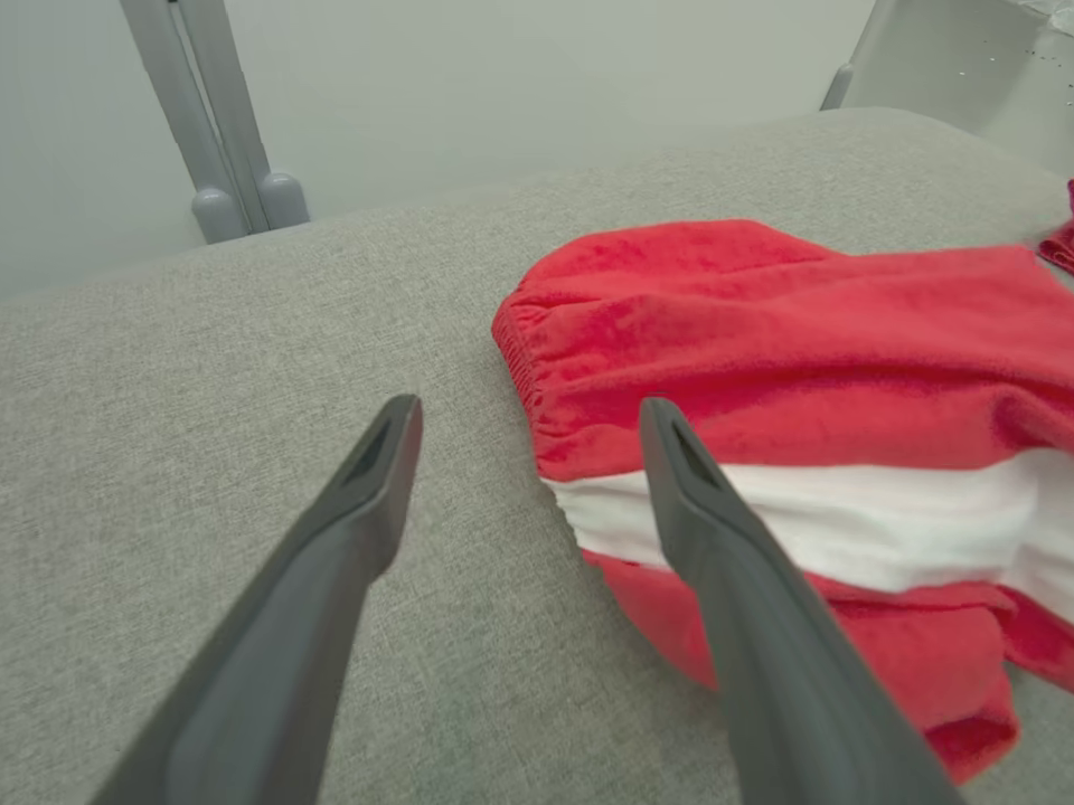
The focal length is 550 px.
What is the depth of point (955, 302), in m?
0.131
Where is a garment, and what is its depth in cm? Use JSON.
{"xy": [943, 428], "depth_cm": 11.2}
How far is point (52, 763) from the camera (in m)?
0.127
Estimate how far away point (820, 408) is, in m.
0.121
